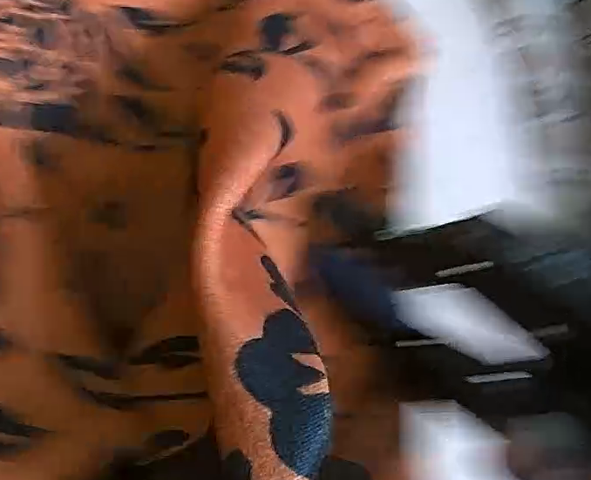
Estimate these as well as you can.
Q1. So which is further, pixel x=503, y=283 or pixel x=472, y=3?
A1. pixel x=472, y=3

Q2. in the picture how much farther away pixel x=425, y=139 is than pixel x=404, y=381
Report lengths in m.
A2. 0.208 meters

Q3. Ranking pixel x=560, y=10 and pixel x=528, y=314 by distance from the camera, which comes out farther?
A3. pixel x=560, y=10

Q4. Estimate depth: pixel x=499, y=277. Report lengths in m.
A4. 0.181 meters

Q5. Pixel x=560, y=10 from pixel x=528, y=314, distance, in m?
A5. 0.649 meters

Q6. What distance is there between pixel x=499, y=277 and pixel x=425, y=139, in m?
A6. 0.240 meters

